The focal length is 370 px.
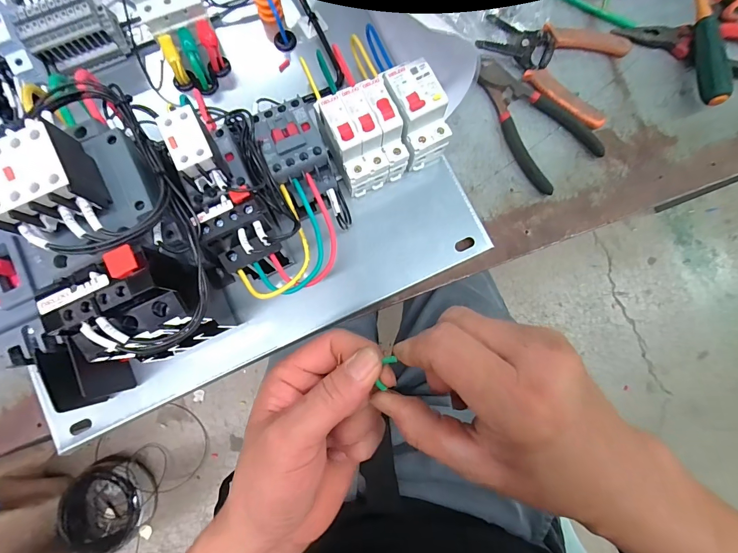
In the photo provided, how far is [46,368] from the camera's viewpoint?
271 mm

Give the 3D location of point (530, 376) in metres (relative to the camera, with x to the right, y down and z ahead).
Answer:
(0.070, 0.044, 0.157)

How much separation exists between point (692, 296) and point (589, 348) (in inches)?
12.16

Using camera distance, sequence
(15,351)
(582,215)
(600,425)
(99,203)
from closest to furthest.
1. (600,425)
2. (99,203)
3. (15,351)
4. (582,215)

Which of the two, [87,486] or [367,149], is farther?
[87,486]

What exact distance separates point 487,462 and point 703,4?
0.495 m

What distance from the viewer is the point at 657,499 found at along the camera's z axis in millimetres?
175

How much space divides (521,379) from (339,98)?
0.811 feet

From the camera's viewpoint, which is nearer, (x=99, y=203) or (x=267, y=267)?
(x=99, y=203)

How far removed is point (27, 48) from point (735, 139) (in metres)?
0.674

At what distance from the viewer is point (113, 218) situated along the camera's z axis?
23.1cm

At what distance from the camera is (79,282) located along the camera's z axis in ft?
0.690

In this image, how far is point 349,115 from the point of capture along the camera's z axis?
292 mm

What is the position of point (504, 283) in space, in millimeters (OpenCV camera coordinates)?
(370, 19, 997)

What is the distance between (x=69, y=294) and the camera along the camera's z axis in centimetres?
20.9

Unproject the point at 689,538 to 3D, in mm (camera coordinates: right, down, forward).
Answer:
(160, 131, 177)

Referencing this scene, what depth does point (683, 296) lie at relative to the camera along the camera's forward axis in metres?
0.971

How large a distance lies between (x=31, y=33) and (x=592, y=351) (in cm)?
115.7

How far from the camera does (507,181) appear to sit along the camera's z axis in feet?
1.219

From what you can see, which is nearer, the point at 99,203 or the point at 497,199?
the point at 99,203

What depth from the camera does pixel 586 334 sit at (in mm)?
952

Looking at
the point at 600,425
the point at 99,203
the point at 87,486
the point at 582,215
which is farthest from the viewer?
the point at 87,486

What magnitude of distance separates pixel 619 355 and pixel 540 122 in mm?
828
